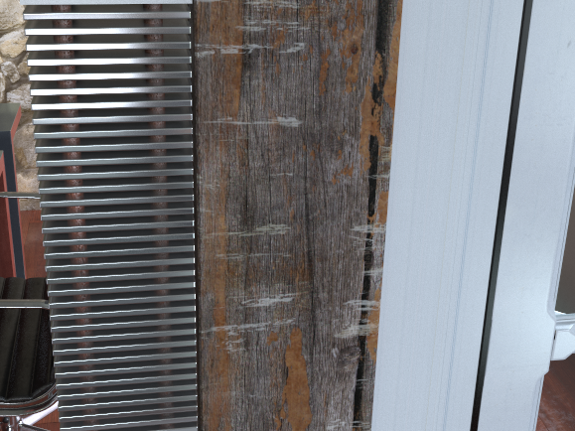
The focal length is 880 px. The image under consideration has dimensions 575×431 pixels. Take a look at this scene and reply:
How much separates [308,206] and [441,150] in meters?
0.12

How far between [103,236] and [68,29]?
16 centimetres

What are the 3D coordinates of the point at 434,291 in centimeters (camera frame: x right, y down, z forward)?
(13, 6, 75)

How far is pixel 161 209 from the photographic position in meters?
0.66

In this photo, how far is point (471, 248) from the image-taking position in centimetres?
74

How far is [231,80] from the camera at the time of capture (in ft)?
2.09

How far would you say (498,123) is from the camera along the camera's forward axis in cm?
70

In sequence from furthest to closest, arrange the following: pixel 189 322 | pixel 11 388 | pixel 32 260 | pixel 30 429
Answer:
pixel 32 260 → pixel 30 429 → pixel 11 388 → pixel 189 322

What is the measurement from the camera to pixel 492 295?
0.76 meters

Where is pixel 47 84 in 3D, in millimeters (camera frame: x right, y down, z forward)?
(-168, -92, 614)

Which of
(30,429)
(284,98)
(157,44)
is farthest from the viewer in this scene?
(30,429)

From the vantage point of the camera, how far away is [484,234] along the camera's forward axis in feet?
2.41

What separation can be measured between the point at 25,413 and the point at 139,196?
4.60 feet

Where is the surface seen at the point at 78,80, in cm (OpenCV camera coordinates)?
(-15, -10, 62)

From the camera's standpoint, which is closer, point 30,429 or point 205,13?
point 205,13

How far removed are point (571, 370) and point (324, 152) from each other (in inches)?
13.6

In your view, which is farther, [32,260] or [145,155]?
[32,260]

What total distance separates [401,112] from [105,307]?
0.28 metres

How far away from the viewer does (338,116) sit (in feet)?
2.17

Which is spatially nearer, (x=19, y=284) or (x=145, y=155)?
(x=145, y=155)

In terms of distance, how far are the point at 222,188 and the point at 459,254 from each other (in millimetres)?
213

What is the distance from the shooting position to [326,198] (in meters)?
0.69

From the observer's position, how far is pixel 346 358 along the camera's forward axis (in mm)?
755
